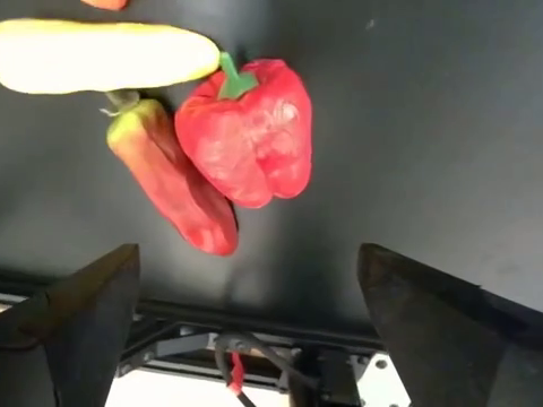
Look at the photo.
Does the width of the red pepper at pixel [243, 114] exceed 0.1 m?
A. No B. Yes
A. No

